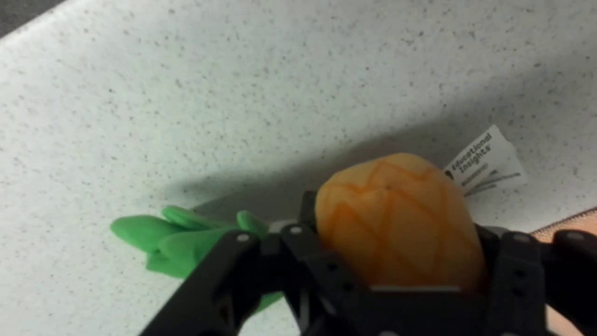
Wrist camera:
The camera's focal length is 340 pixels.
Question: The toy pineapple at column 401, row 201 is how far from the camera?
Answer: 12.8 centimetres

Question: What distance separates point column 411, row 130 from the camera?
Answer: 17.2 centimetres

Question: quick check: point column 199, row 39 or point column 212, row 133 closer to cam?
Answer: point column 199, row 39

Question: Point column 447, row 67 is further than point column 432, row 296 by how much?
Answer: 6.2 centimetres

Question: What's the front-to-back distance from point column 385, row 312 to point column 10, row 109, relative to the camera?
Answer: 8.1 centimetres

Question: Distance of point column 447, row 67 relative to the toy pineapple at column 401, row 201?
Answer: 7.0 centimetres

